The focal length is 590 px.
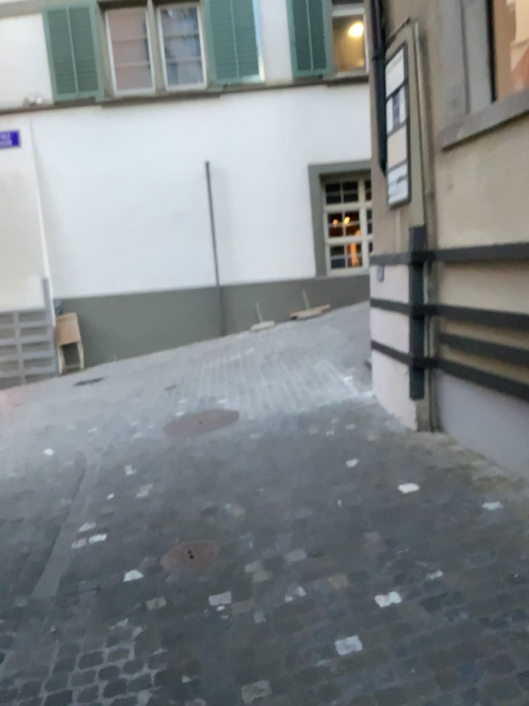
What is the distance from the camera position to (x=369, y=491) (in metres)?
3.21

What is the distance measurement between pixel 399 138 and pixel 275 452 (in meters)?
2.25

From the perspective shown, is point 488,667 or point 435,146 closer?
point 488,667

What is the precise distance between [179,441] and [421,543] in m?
2.39

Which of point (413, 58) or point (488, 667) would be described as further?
point (413, 58)

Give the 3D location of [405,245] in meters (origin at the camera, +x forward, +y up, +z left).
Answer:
(4.16, 0.70, -1.00)

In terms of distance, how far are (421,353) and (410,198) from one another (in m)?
1.08

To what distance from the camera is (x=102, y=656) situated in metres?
2.22

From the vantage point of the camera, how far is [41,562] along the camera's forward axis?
298 centimetres

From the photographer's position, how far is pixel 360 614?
2223 mm

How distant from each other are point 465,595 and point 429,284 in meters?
2.34

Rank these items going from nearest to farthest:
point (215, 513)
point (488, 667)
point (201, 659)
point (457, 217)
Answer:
point (488, 667) < point (201, 659) < point (215, 513) < point (457, 217)

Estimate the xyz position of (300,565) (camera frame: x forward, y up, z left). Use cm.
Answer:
(262, -97, -16)

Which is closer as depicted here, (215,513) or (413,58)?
(215,513)

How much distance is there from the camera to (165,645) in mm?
2232

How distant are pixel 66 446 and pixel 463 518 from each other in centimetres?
321

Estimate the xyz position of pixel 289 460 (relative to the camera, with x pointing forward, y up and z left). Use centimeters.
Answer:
(384, -75, -17)

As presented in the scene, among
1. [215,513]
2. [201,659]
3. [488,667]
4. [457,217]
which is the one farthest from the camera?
[457,217]

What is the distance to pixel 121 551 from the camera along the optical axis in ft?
9.84

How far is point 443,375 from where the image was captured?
13.0 ft

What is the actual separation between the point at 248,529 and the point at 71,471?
1.75m

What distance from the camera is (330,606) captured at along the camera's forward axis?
2301mm

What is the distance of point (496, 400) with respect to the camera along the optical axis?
11.0 ft
